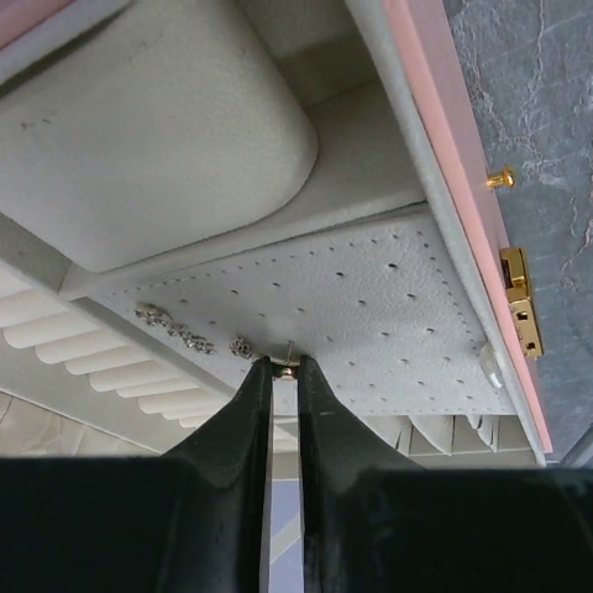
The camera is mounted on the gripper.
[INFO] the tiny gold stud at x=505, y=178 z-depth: 14.8 centimetres
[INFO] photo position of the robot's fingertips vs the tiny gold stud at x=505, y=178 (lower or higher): Lower
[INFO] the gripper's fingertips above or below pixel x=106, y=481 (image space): Above
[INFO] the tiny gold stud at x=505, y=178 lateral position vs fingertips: Right by 6.7 centimetres
